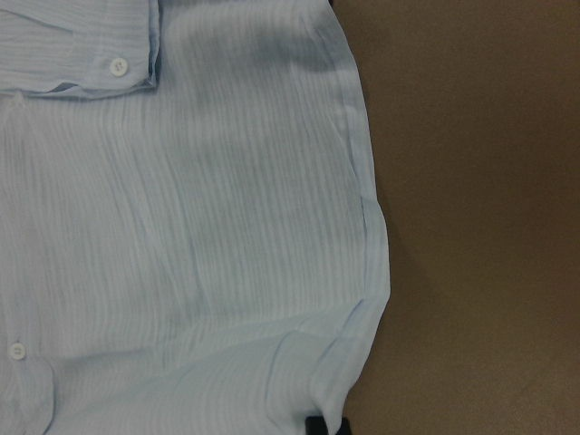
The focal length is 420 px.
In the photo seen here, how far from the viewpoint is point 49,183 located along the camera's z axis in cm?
29.8

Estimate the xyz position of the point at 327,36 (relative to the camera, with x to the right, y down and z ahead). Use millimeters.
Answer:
(21, -103, 241)

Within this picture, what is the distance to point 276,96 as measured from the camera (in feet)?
0.859

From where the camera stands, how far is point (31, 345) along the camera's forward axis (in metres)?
0.305

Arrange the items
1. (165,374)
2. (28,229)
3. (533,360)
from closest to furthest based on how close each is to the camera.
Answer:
1. (533,360)
2. (165,374)
3. (28,229)

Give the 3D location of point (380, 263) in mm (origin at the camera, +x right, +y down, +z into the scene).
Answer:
(54, 29, 256)

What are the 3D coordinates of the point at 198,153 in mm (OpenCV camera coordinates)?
(-60, -41, 273)

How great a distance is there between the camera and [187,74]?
10.67 inches

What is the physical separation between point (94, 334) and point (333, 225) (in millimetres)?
188

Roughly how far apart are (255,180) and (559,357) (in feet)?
0.683

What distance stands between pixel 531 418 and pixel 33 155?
36.8 centimetres

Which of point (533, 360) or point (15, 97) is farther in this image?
point (15, 97)

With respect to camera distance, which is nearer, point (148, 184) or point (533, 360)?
point (533, 360)

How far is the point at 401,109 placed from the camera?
250mm

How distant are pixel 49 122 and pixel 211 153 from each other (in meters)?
0.123

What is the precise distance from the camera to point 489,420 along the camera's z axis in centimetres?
25.1

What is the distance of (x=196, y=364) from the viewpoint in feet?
0.885

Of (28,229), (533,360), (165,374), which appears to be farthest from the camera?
(28,229)

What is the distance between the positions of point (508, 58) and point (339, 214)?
13.0 centimetres

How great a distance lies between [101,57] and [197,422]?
0.235 metres

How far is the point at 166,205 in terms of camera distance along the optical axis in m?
0.281

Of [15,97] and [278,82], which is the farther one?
[15,97]

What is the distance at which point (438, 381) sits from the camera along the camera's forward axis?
0.838 ft
